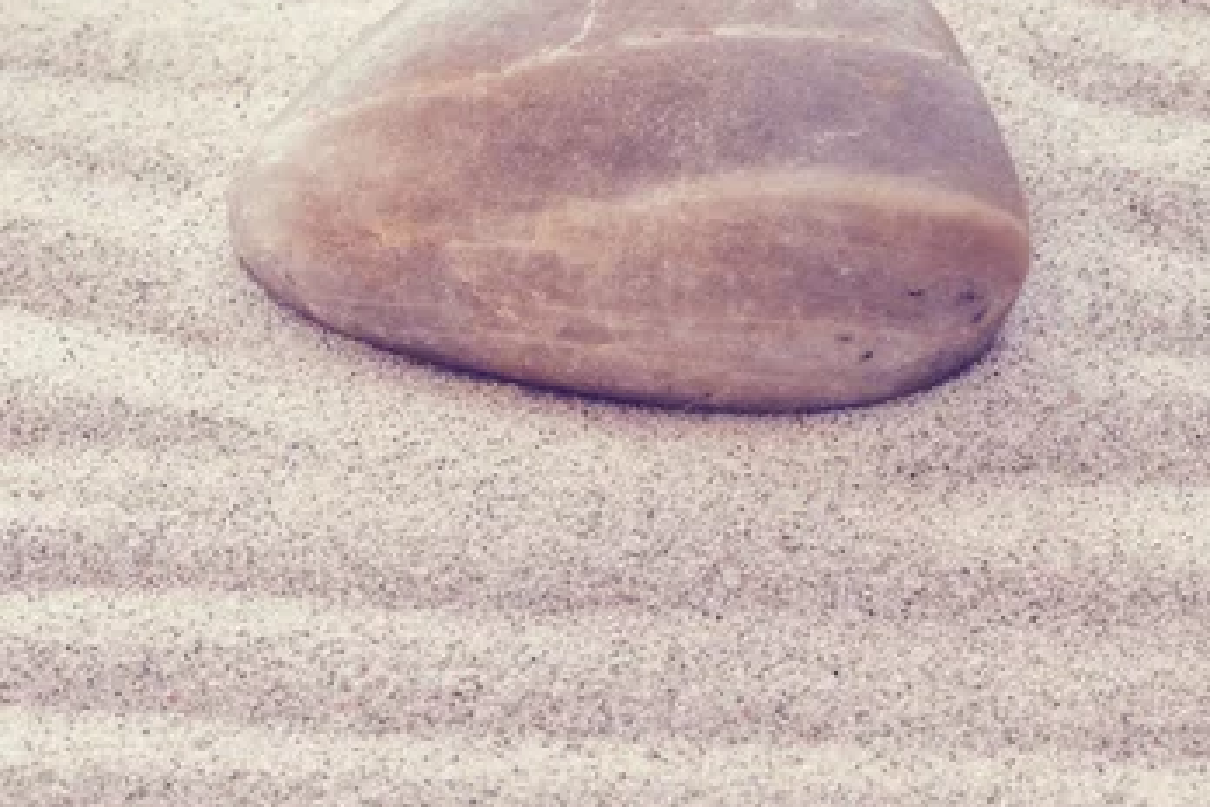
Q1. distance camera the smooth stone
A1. 211 millimetres

